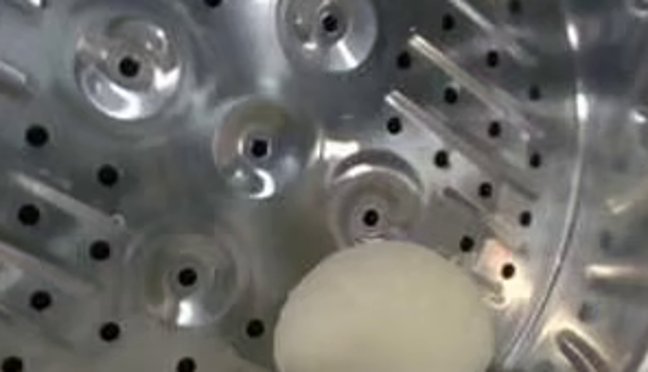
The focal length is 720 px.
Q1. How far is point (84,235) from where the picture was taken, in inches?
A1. 9.4 in

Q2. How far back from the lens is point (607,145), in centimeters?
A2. 28.5 cm

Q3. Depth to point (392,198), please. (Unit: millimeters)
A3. 275 mm

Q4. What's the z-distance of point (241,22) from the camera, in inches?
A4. 9.9 in

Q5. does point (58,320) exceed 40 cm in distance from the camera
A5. no

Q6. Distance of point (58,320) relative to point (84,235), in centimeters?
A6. 2.9 cm

